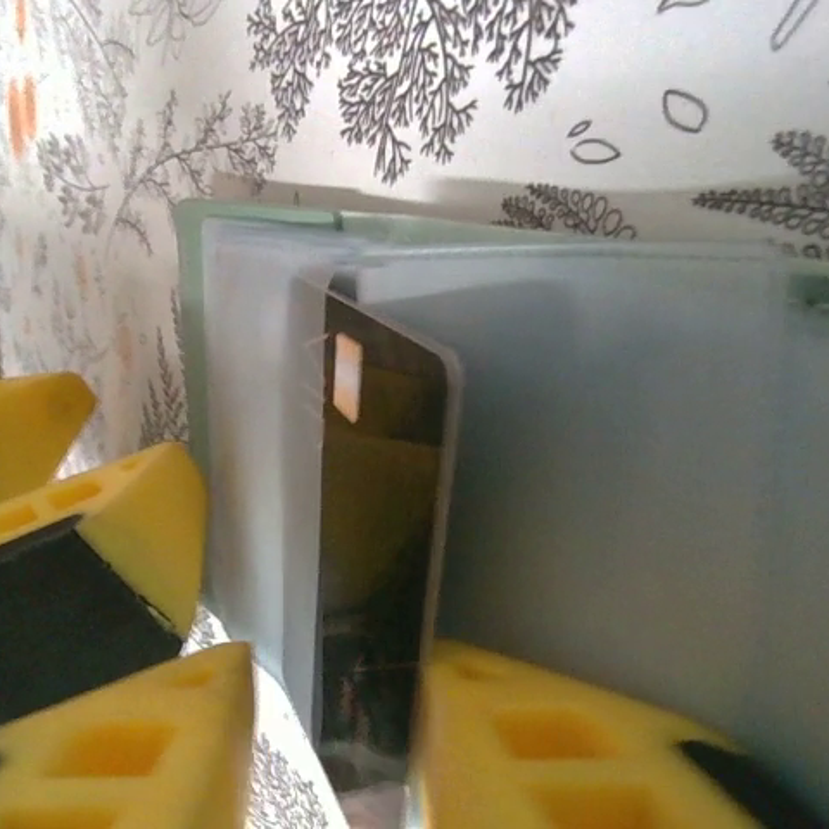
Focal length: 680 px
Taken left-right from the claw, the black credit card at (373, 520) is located 0.5 cm to the right.
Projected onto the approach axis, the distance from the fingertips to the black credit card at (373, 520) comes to 1.1 cm.
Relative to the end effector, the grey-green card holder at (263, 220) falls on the left.
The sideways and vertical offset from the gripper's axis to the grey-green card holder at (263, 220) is 1.3 cm to the left and 5.0 cm up.
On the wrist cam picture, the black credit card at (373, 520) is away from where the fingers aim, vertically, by 1.7 cm up.
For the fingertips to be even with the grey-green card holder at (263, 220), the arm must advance 6.8 cm.
